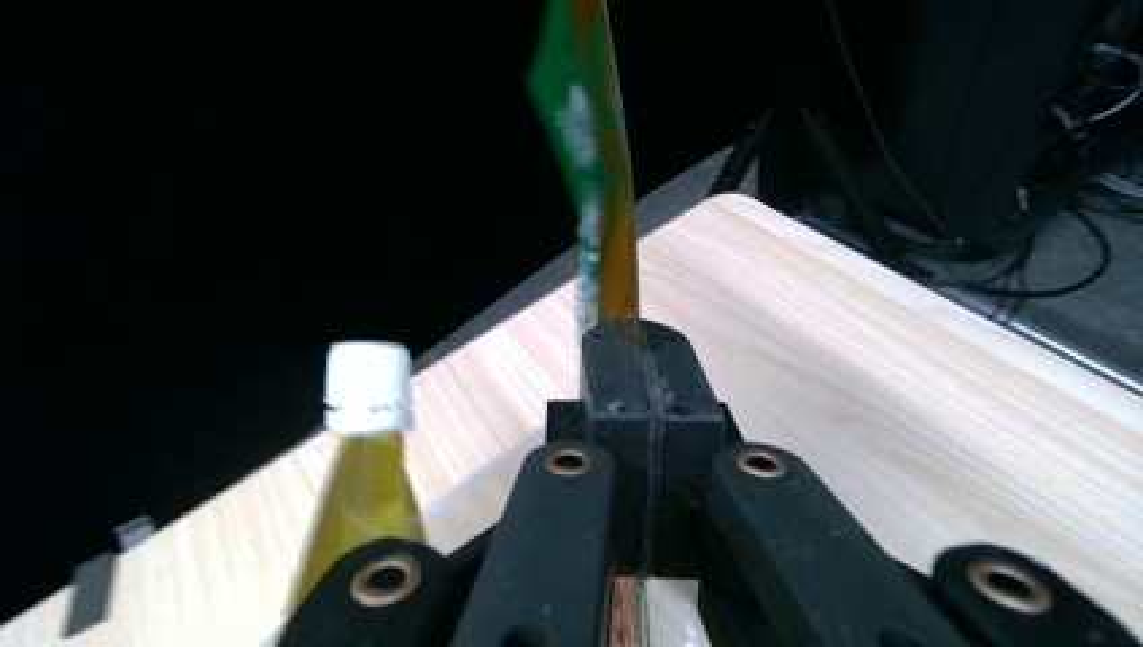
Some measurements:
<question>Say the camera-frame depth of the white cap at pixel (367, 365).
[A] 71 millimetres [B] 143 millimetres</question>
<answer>B</answer>
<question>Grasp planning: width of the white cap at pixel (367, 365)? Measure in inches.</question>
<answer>0.7 inches</answer>
